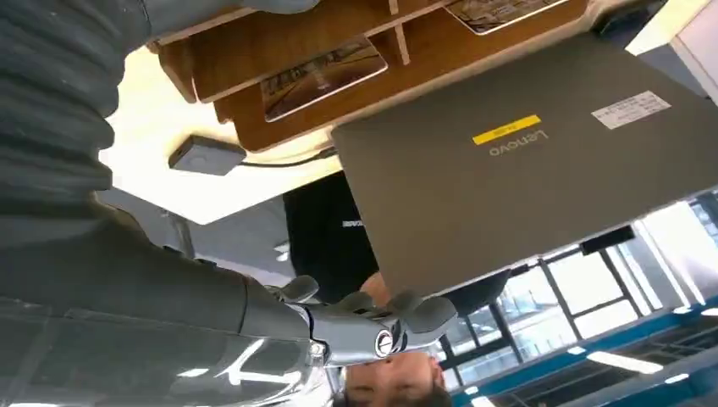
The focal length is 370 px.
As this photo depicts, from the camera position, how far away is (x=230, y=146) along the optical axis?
43.9 centimetres
